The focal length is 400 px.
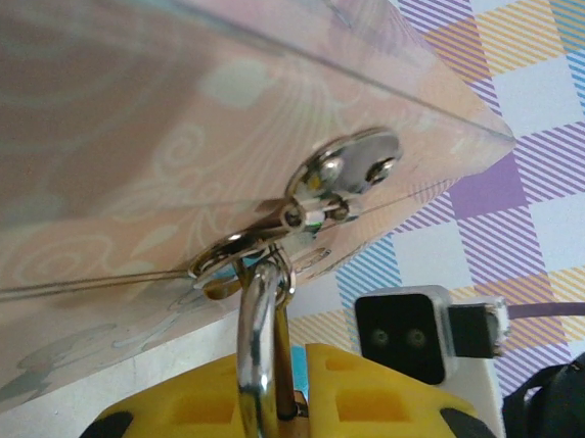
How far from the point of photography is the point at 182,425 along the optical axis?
2.41 inches

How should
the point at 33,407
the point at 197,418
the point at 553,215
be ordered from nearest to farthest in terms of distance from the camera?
1. the point at 197,418
2. the point at 33,407
3. the point at 553,215

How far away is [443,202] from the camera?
1.792 feet

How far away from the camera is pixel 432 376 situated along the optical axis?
0.18 metres

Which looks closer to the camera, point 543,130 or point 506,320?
point 506,320

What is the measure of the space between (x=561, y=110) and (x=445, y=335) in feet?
1.54

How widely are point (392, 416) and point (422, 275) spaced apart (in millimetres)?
506

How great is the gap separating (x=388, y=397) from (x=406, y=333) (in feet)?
0.41

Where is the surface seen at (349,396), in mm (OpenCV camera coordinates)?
(10, 31, 70)

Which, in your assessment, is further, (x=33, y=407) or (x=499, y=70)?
(x=499, y=70)

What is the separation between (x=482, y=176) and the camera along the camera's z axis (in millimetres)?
535

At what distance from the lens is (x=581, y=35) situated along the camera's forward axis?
51.1 cm

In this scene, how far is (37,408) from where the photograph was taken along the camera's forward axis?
0.589 ft

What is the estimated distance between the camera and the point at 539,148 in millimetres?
519

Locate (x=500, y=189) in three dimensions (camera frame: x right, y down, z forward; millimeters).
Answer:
(271, -39, 529)

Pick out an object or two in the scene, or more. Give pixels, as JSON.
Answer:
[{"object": "metal clasp", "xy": [250, 249]}, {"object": "pink tin", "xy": [163, 122]}]

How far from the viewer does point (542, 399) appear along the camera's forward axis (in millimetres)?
208

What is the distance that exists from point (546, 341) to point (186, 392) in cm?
56.8
